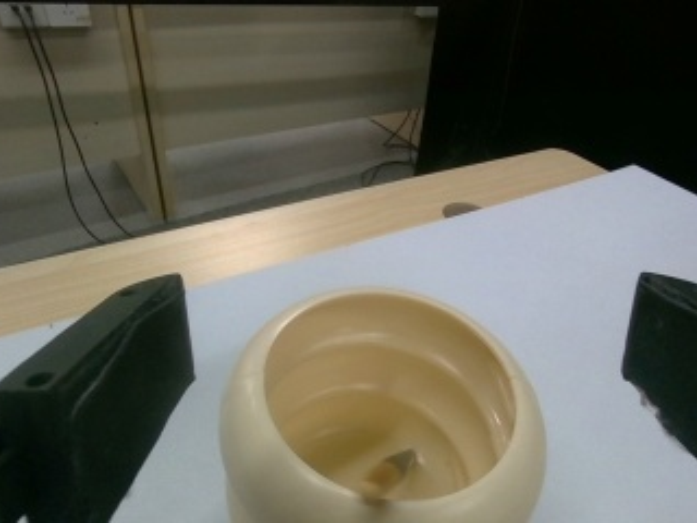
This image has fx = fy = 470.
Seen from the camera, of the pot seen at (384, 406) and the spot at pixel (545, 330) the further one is the spot at pixel (545, 330).
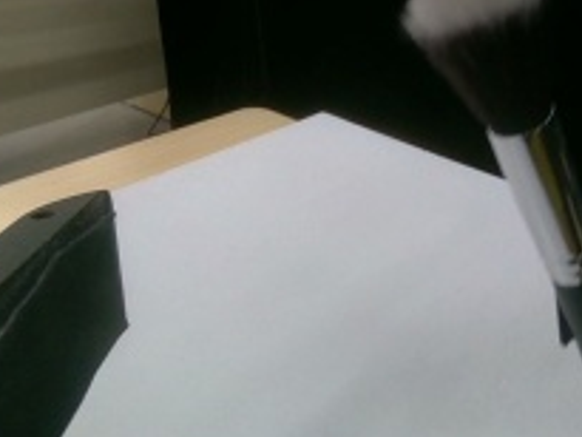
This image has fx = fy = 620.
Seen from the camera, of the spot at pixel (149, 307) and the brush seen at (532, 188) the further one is the spot at pixel (149, 307).
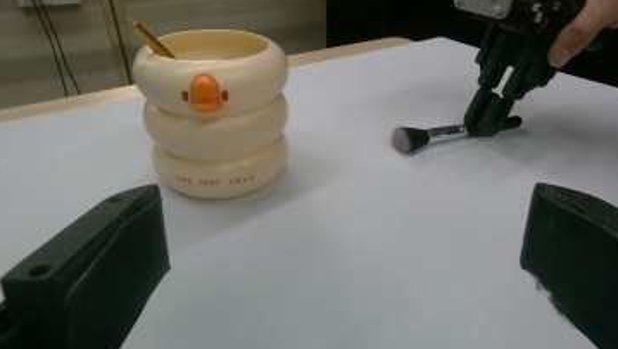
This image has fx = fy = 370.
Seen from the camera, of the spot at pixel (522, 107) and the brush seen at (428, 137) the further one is the spot at pixel (522, 107).
